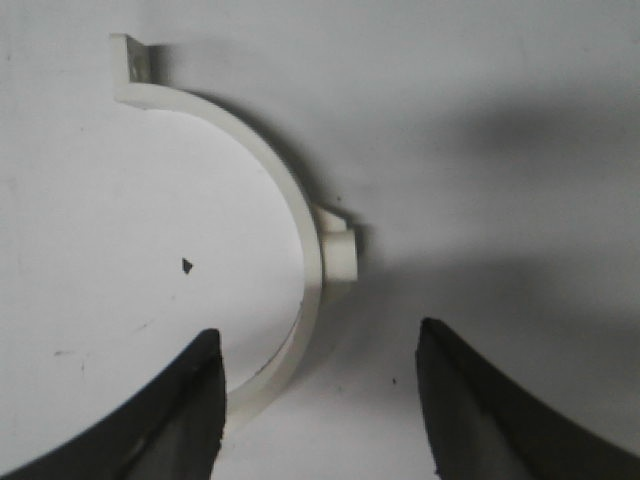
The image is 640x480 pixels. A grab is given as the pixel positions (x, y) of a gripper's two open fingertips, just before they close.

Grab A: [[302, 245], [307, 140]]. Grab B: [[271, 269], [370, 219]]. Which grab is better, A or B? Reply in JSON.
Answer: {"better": "B", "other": "finger_hits_object"}

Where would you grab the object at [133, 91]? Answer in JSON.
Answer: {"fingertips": [[255, 210], [354, 176]]}

